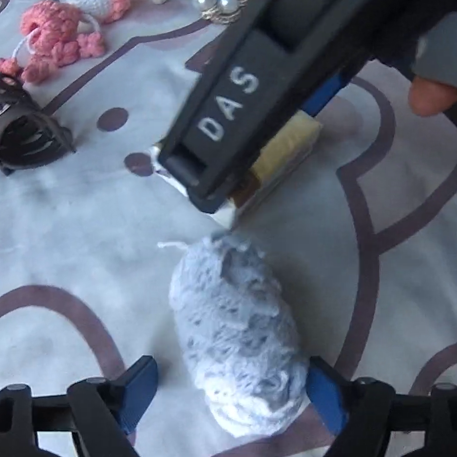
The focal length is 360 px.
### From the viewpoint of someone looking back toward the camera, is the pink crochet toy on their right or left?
right

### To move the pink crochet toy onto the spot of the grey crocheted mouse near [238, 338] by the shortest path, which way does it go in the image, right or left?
right

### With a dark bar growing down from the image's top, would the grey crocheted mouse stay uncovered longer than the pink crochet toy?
yes

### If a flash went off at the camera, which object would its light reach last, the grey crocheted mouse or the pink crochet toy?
the pink crochet toy

